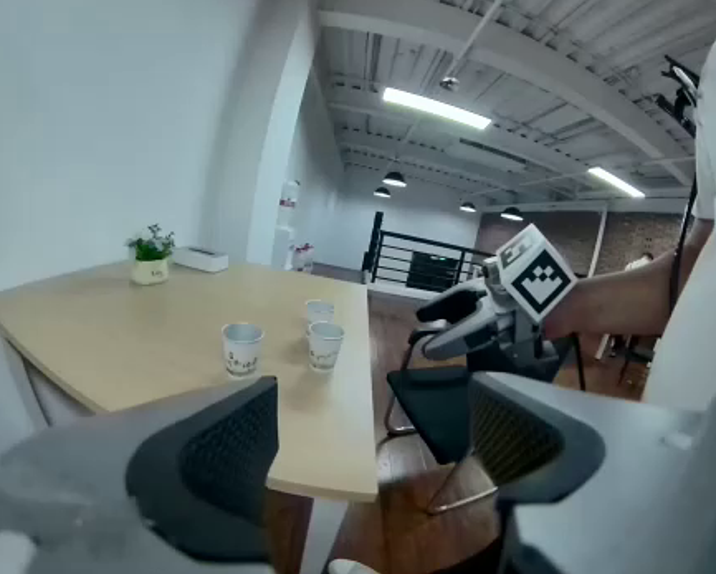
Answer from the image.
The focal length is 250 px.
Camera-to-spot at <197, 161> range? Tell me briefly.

Maybe 1.072m.

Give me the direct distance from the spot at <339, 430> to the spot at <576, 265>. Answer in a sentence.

I'd say 5.133m.

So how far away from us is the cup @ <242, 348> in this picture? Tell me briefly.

Depth: 0.418m.

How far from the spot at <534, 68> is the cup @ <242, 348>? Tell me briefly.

Around 2.619m.

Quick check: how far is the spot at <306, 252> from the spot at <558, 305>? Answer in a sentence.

I'd say 3.038m.

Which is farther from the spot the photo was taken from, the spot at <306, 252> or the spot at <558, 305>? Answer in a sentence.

That would be the spot at <306, 252>.

